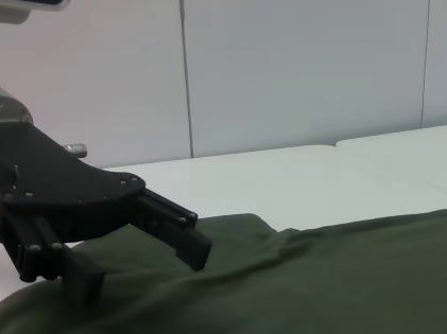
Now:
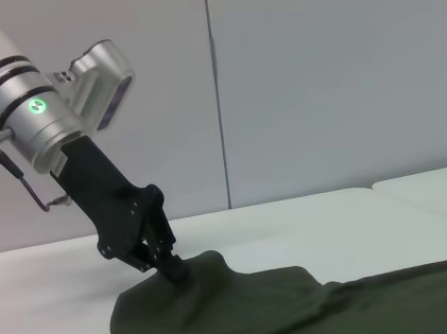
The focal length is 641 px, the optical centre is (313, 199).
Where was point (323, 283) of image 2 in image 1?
[279, 230]
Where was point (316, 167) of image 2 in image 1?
[282, 120]
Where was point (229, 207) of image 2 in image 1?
[192, 155]
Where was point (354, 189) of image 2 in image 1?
[318, 145]
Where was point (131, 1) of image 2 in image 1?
out of view
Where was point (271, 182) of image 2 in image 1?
[235, 133]
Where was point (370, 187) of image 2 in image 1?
[333, 144]
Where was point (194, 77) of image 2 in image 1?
[162, 19]
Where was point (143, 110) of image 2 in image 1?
[107, 49]
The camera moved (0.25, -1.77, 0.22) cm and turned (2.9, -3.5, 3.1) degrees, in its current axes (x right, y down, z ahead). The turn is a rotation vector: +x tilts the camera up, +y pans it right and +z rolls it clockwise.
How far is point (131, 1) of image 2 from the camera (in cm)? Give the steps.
In image 1: out of view, so can't triangulate
Depth ≈ 76.8 cm
